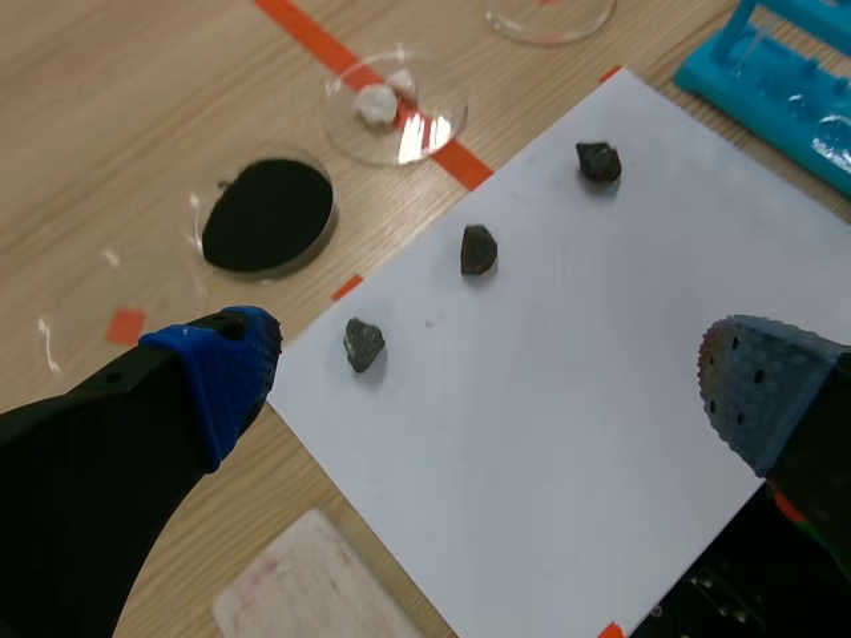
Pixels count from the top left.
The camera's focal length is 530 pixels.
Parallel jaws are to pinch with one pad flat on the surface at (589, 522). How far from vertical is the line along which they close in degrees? 0 deg
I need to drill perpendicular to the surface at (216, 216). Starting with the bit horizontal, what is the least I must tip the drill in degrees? 84 deg
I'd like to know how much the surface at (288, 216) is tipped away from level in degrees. 4 deg
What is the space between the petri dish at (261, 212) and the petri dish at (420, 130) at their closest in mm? 15 millimetres
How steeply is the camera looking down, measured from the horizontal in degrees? 69 deg
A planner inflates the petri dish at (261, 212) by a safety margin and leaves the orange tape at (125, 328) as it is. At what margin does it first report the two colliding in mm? 43 millimetres
